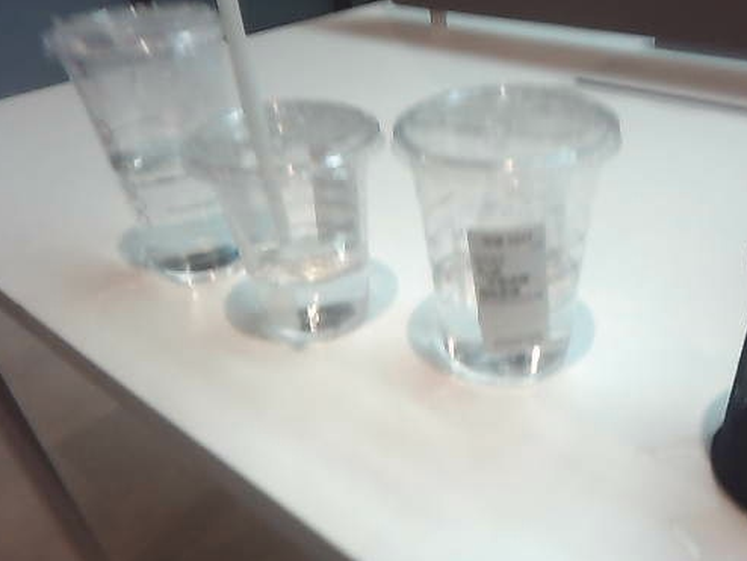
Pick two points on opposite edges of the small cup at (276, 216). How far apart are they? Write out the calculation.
Physical span ≈ 12.5 cm
Edges: (268, 334), (284, 101)
Span in pixels = √((284 - 268)² + (334 - 101)²) = 234 px
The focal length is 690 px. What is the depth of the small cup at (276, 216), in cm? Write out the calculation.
Depth = focal length × physical span / span in pixels = 690 × 12.5 / 234 = 36.9 cm
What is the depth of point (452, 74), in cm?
76.8
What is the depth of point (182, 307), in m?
0.407
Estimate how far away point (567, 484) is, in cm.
28.4
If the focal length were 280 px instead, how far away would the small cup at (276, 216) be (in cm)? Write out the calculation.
Depth = focal length × physical span / span in pixels = 280 × 12.5 / 234 = 15.0 cm
